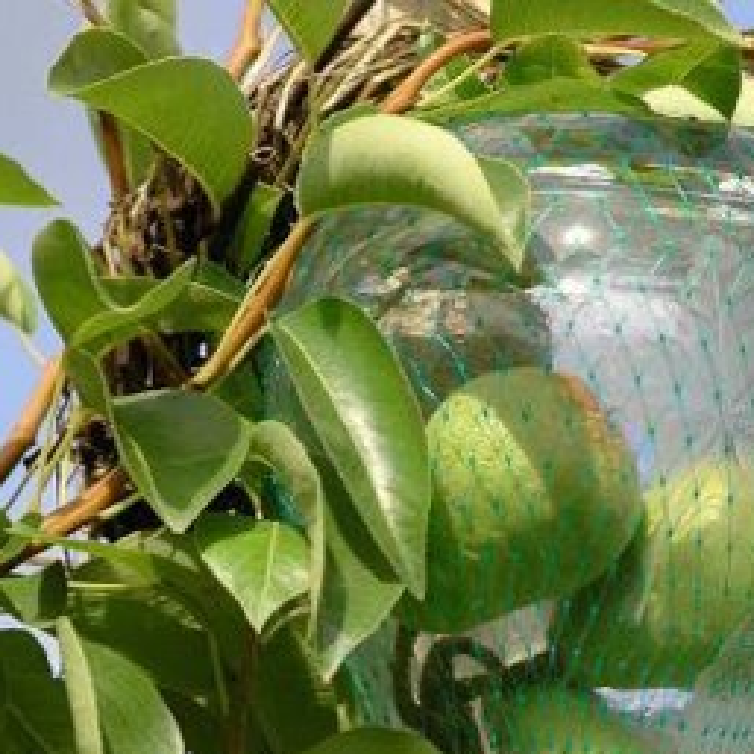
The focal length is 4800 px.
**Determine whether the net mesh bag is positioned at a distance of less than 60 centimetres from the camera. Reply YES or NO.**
NO.

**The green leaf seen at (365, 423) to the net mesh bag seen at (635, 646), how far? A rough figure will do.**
roughly 8 centimetres

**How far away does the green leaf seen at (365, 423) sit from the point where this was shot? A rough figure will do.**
It's roughly 100 centimetres from the lens.

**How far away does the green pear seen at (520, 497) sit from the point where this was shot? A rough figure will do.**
It's roughly 102 centimetres from the lens.

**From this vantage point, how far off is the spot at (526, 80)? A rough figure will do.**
The camera is 109 centimetres from the spot at (526, 80).

